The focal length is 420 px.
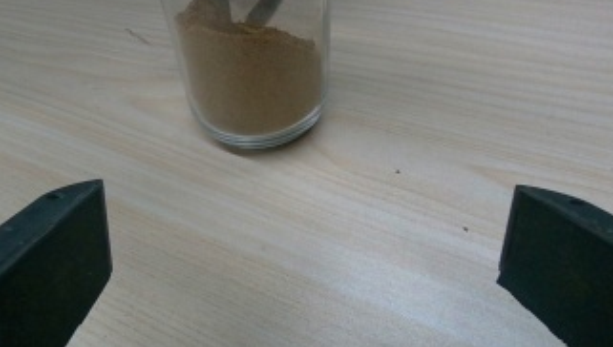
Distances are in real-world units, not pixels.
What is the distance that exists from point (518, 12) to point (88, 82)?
254mm

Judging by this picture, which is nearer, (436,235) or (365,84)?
(436,235)

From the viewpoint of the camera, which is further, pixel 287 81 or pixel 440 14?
pixel 440 14

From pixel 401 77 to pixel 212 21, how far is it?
0.355ft

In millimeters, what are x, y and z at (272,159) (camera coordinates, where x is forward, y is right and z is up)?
(175, -15, 6)

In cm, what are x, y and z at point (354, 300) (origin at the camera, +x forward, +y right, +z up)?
(13.2, 1.5, -4.0)

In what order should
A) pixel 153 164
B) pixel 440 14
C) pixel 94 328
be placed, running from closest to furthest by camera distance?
1. pixel 94 328
2. pixel 153 164
3. pixel 440 14

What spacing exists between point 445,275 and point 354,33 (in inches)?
6.33

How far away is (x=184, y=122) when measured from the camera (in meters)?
0.193

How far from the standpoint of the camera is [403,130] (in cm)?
18.7

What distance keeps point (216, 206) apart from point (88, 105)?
0.102 m

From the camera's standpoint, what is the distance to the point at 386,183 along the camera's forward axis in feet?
0.542

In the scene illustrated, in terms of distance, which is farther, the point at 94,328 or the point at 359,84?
the point at 359,84

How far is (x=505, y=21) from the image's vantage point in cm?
25.2

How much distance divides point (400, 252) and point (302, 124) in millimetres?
66

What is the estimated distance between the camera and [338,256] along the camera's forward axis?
0.469ft

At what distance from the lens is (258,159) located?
0.575 feet

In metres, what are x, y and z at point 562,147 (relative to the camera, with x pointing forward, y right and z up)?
(0.178, 0.103, 0.011)

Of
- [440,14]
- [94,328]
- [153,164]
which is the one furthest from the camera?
[440,14]

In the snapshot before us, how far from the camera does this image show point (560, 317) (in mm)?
83

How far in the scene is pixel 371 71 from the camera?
0.721 ft

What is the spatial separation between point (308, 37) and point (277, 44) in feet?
0.045

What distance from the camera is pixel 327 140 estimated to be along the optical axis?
0.600ft
